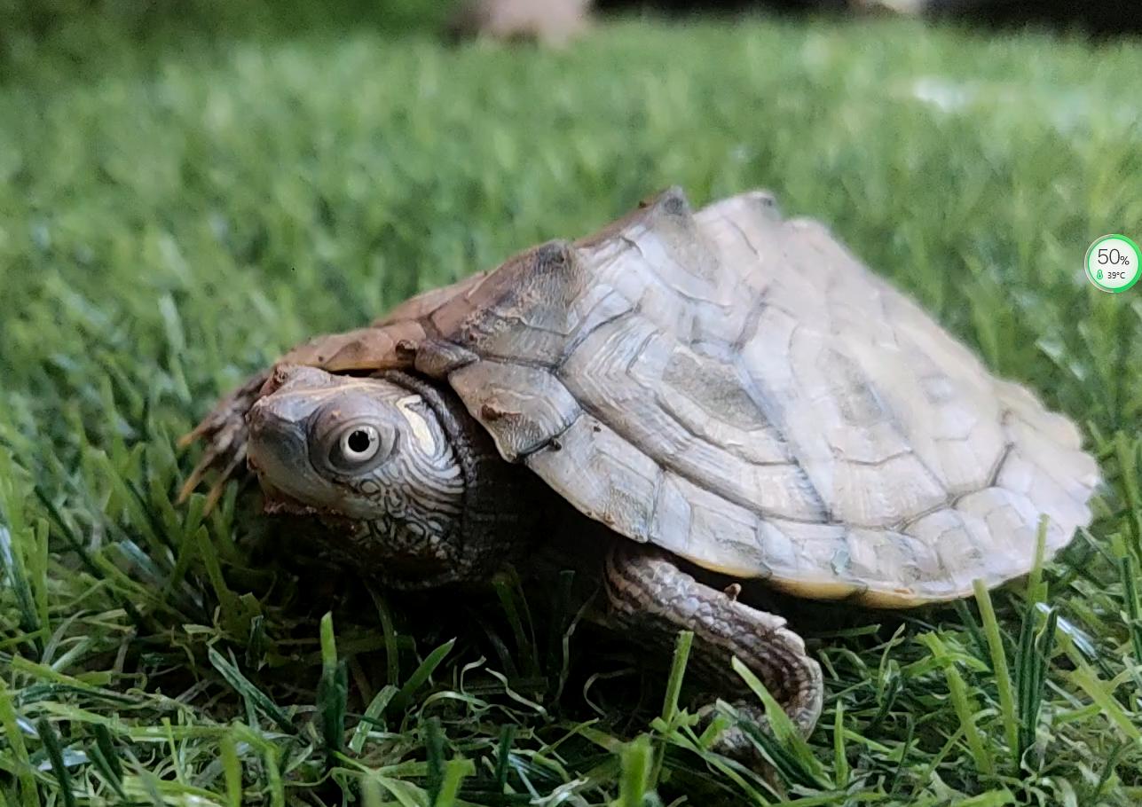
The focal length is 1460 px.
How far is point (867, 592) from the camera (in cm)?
14.5
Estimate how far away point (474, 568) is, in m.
0.150
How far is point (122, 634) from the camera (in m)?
0.153
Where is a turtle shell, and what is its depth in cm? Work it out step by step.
Pixel: (746, 405)
Edge pixels: (301, 348), (1089, 513)
Size in pixels = √((1089 − 301)² + (513 − 348)²) = 805 px
True size ≈ 8.5 cm
Distance = focal length × true size / size in pixels = 1460 × 8.5 / 805 = 15.4 cm
